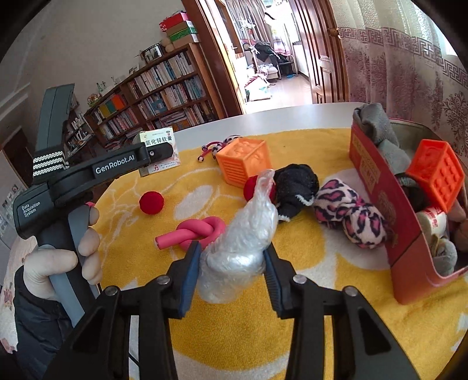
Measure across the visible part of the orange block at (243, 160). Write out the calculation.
True span ≈ 7.5 cm
Edge pixels: (223, 174), (266, 144)
Span in pixels = √((266 − 223)² + (174 − 144)²) = 52 px
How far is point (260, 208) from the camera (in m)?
0.108
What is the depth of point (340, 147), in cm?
25.8
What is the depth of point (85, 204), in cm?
12.4
